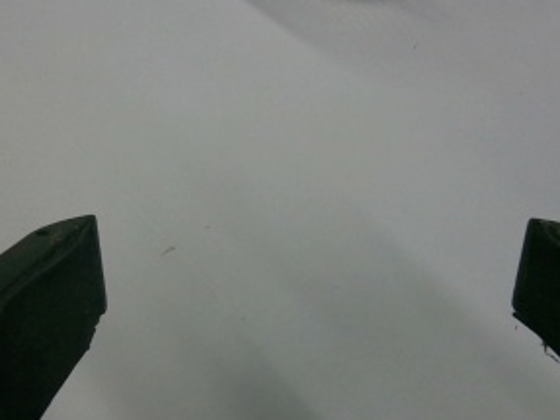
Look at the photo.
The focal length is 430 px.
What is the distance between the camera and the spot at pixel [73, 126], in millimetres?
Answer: 201 mm
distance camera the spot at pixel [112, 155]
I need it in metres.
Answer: 0.195 m
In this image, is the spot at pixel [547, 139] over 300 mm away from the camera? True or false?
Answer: false
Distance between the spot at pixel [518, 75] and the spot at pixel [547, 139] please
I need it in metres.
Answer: 0.049 m
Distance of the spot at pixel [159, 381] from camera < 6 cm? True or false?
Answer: false
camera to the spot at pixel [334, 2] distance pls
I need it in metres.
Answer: 0.271 m
